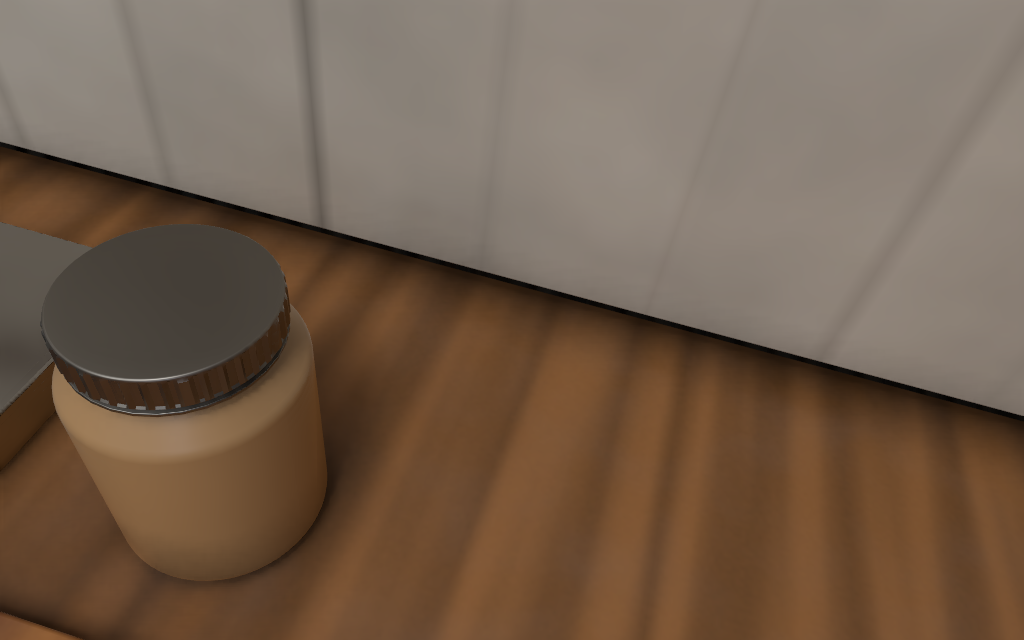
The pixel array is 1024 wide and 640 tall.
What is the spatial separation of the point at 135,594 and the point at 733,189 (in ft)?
1.064

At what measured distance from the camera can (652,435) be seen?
392 millimetres

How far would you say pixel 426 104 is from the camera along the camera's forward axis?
36.7cm

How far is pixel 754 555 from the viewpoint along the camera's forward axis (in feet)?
1.145

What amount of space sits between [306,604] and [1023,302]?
0.366 metres

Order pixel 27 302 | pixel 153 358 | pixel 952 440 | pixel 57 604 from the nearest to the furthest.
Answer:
1. pixel 153 358
2. pixel 57 604
3. pixel 27 302
4. pixel 952 440

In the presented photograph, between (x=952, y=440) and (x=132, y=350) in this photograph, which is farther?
(x=952, y=440)

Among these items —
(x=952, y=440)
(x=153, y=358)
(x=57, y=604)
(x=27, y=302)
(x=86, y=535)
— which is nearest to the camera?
(x=153, y=358)

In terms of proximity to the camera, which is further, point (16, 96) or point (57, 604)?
point (16, 96)

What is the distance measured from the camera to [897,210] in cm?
34.1

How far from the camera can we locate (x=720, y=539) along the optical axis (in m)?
0.353

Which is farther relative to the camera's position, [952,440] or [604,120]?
[952,440]

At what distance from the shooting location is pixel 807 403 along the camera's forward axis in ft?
1.381

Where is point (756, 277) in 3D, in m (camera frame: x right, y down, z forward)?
(0.131, -0.023, 0.388)

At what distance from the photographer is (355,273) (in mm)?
451

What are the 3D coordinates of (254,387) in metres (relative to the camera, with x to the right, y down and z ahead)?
(-0.089, 0.023, 0.251)

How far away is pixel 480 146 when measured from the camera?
376 mm

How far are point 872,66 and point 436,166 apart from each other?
212 millimetres

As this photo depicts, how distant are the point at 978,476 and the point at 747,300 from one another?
0.523 feet

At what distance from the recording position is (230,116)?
405 mm

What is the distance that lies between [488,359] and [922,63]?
0.824 feet

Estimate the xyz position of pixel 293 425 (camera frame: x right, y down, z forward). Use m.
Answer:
(-0.081, 0.039, 0.270)

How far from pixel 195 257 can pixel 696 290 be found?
26.0 centimetres
